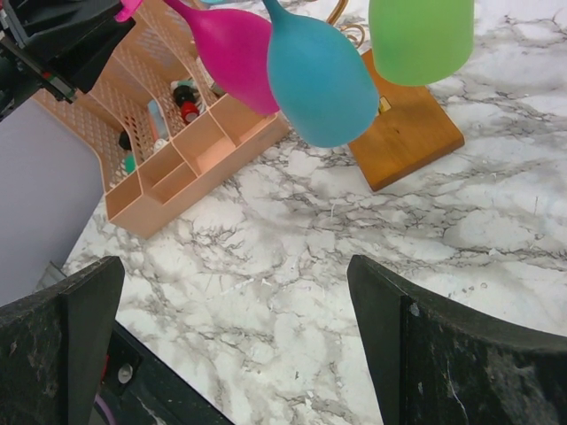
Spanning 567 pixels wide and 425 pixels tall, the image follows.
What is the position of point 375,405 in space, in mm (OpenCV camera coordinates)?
(96, 204, 412)

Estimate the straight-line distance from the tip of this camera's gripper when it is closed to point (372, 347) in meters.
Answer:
0.057

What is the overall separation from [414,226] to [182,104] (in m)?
0.506

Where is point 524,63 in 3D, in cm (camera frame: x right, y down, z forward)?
(29.0, -18.0, 48.7)

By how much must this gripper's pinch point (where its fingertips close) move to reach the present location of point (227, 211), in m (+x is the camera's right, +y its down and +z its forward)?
(-0.074, -0.022, 0.471)

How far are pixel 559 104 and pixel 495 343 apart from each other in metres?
0.490

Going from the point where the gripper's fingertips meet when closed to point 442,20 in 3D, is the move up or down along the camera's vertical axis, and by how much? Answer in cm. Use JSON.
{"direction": "up", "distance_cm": 16.6}

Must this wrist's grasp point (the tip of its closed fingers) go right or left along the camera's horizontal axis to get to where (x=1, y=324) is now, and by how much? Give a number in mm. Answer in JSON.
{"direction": "left", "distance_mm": 42}

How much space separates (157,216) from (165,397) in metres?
0.287

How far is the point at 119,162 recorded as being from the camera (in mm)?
761

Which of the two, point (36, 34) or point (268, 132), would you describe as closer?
point (36, 34)

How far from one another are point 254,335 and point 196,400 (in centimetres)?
12.3

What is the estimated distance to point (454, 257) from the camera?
0.435m

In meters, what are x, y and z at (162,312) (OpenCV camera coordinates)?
(-0.194, 0.161, 0.599)

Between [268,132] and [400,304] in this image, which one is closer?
[400,304]

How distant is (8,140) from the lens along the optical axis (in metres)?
0.677

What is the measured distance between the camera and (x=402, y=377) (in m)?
0.100

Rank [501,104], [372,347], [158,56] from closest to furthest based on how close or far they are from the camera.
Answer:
[372,347], [501,104], [158,56]

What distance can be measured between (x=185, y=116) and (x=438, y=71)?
0.510 metres

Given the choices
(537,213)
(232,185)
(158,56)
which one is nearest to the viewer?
(537,213)

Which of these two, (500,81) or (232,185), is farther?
(232,185)

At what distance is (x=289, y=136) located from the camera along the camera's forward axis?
2.036 ft

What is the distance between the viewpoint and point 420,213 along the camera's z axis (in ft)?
1.548

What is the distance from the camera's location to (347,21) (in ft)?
2.168

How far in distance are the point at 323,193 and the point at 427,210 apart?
0.140 metres

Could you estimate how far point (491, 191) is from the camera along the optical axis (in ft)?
1.462

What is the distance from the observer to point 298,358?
47.0cm
